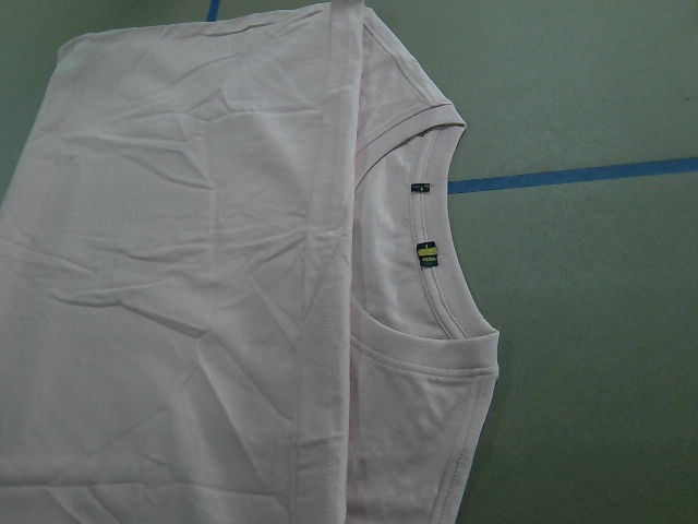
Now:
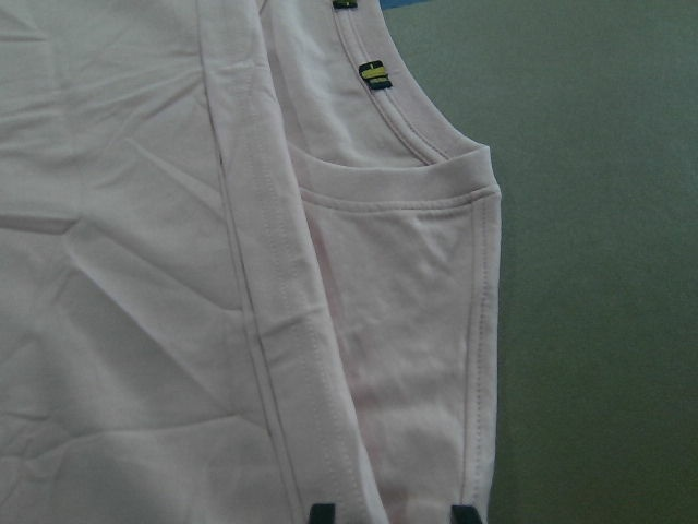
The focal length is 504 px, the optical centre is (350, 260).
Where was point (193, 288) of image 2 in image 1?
[265, 397]
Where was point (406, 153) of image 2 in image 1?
[435, 323]
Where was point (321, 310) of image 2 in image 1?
[341, 437]
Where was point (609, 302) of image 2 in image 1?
[561, 486]
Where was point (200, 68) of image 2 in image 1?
[305, 229]
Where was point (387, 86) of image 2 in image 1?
[434, 265]
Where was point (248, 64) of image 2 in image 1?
[336, 234]
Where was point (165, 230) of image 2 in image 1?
[257, 350]
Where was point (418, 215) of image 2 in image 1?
[428, 379]
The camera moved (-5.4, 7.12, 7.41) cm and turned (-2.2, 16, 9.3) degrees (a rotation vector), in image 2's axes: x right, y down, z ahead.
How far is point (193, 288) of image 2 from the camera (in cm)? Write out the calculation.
In image 1: (265, 397)
Lens distortion: small
Corrected for the turn = (265, 397) rotated by (2.2, -16, -9.3) degrees = (136, 412)
Disparity in y = 412 − 288 = 124 px
Pixels from centre = 412 − 260 = 152 px
Depth = (focal length × move down − pixels from centre × move ahead) / disparity = (504 × 7.12 − 152 × 7.41) / 124 = (3588.48 − 1126.32) / 124 = 2462.16 / 124 = 19.9 cm
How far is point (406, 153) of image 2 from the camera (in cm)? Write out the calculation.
In image 1: (435, 323)
Lens distortion: small
Corrected for the turn = (435, 323) rotated by (2.2, -16, -9.3) degrees = (301, 300)
Disparity in y = 300 − 153 = 147 px
Pixels from centre = 300 − 260 = 40 px
Depth = (focal length × move down − pixels from centre × move ahead) / disparity = (504 × 7.12 − 40 × 7.41) / 147 = (3588.48 − 296.4) / 147 = 3292.08 / 147 = 22.4 cm
